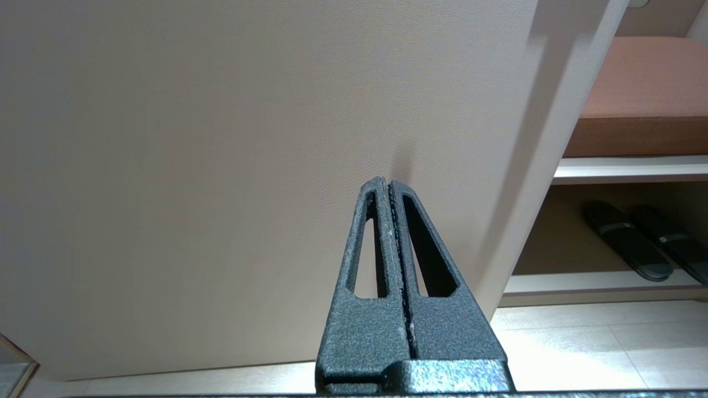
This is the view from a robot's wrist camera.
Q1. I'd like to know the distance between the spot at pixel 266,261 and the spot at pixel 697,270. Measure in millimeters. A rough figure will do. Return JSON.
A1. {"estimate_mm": 1053}

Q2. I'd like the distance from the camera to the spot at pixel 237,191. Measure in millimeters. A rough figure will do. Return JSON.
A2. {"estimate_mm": 499}

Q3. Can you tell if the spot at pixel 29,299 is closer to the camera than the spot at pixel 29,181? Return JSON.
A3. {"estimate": false}

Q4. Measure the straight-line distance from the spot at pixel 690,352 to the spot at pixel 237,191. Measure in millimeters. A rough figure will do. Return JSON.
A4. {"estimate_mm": 1084}

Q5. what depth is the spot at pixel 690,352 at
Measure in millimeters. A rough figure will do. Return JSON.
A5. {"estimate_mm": 844}

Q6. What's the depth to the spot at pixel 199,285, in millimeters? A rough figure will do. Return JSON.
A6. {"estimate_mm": 625}

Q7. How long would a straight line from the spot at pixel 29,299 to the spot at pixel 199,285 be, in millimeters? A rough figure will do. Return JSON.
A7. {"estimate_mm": 292}

